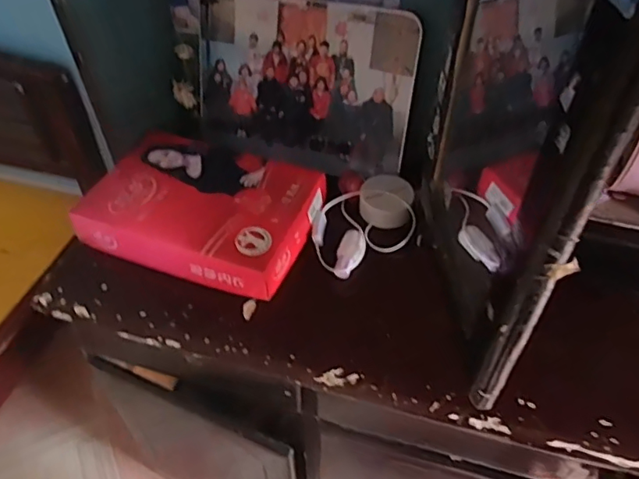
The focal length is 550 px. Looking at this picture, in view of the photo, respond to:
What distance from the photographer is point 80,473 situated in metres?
1.432

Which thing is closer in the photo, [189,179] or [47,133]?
[189,179]

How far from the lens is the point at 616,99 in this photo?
0.304m

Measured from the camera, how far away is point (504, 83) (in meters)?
1.041

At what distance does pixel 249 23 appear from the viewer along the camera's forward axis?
0.980 metres

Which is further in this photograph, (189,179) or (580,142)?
(189,179)

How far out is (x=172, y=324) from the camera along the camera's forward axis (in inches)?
32.36

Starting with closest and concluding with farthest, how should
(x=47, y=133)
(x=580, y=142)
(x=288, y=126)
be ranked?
(x=580, y=142) → (x=288, y=126) → (x=47, y=133)

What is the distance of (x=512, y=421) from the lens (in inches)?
28.28

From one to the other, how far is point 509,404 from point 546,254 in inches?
16.17

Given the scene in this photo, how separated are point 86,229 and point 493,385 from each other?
0.673m

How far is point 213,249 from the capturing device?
2.707ft

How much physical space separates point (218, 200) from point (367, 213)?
26.3 centimetres

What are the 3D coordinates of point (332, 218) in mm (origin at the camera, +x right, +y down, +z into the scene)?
(23, -36, 958)

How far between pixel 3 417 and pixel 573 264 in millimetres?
1500

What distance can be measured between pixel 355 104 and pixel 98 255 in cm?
50.7

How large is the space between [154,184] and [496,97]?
64.3cm

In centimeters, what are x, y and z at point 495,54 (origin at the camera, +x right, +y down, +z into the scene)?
(31.6, -33.0, 97.4)

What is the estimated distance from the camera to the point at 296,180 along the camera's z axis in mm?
941

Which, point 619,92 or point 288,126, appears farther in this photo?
point 288,126

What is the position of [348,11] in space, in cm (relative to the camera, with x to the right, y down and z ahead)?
(4.9, -38.3, 91.9)

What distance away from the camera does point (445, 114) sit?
26.20 inches

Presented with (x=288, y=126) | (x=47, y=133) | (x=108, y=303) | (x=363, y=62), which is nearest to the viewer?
(x=108, y=303)
